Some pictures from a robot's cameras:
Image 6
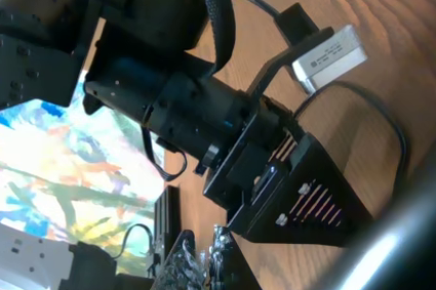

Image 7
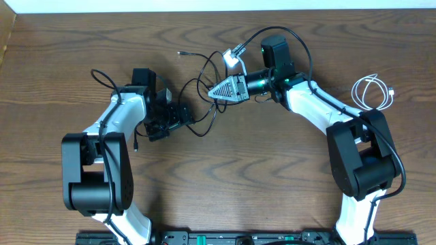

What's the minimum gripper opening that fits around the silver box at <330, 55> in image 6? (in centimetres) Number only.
2.3
